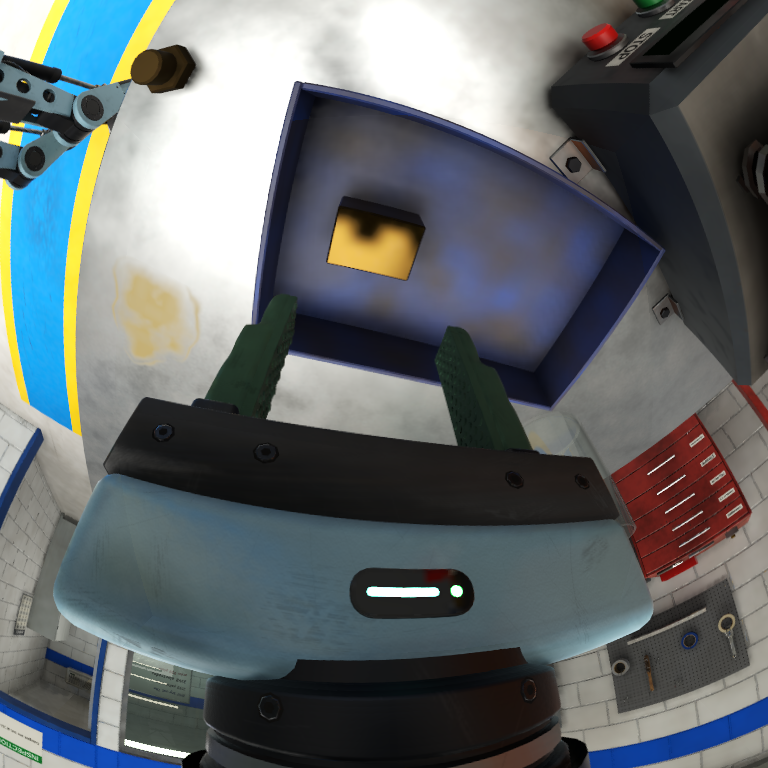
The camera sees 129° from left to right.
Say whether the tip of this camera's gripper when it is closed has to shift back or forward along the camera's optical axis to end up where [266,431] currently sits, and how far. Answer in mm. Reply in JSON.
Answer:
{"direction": "back", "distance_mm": 88}

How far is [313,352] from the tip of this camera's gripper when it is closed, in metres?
0.08

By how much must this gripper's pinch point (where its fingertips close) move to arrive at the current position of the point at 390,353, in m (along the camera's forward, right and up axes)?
(0.094, 0.011, -0.003)

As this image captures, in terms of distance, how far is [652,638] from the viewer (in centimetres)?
122.8

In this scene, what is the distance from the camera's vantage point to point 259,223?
0.661ft

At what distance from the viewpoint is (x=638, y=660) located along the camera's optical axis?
3.965 ft

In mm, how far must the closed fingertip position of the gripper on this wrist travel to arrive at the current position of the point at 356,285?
96

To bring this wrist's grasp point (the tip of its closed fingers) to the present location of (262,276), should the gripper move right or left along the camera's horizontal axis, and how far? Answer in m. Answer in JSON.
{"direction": "left", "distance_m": 0.062}

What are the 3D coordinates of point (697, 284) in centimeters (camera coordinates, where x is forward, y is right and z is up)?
(15.7, 21.4, 6.8)

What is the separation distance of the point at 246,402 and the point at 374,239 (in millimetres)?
134

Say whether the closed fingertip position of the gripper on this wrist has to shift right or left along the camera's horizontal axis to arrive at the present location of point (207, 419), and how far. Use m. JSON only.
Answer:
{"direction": "left", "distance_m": 0.028}

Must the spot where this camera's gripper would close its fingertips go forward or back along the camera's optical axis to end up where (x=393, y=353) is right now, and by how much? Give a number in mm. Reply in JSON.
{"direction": "forward", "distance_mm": 95}

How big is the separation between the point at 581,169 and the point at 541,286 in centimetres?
9.5

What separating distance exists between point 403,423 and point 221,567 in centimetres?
30.6

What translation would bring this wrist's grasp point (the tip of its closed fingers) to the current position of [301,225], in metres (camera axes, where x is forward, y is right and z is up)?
(0.051, -0.047, 0.078)

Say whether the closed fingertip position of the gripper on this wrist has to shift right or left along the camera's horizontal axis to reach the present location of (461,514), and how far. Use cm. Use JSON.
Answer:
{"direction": "right", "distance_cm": 2.0}

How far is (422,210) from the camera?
198 millimetres

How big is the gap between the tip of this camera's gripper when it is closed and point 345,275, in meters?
0.10

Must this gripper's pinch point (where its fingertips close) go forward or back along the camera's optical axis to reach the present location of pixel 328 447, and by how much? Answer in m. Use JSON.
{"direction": "back", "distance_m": 0.087}

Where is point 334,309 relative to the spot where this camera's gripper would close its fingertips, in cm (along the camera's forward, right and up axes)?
(9.6, -3.0, 3.1)
